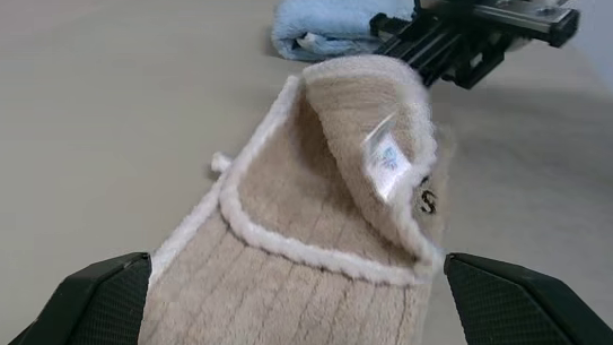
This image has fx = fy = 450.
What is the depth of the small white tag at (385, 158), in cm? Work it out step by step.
Actual size ≈ 2.0 cm
Edge pixels: (365, 166), (403, 152)
Size in pixels = √((403 - 365)² + (166 - 152)²) = 40 px
Depth = focal length × actual size / size in pixels = 450 × 2.0 / 40 = 22.5 cm
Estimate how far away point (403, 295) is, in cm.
18.8
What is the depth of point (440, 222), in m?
0.24
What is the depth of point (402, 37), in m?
0.24
